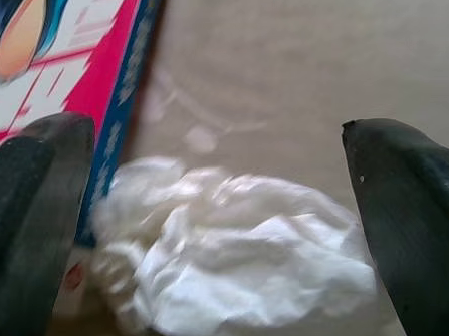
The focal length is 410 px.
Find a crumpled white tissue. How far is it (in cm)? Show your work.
Pixel: (234, 265)
Opposite edges: (97, 238), (378, 289)
Size in the image = √((378 − 97)² + (289 − 238)²) = 286 px
Real size ≈ 6.7 cm
Distance = focal length × real size ÷ size in the image = 410 × 6.7 ÷ 286 = 9.6 cm
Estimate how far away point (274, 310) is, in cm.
8.6
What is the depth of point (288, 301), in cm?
8.6
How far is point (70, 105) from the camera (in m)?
0.123
